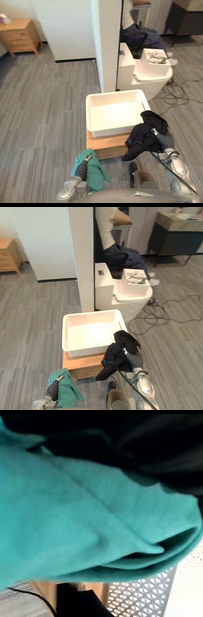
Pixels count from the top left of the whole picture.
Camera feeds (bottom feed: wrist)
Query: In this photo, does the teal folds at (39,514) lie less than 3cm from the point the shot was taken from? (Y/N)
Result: N
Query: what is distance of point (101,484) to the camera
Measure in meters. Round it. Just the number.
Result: 0.07
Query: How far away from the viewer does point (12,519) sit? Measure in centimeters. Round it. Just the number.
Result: 7
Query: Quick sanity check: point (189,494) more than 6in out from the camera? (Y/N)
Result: N
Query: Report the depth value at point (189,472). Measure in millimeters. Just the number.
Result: 65
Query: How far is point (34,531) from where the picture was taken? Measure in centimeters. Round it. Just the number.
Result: 7
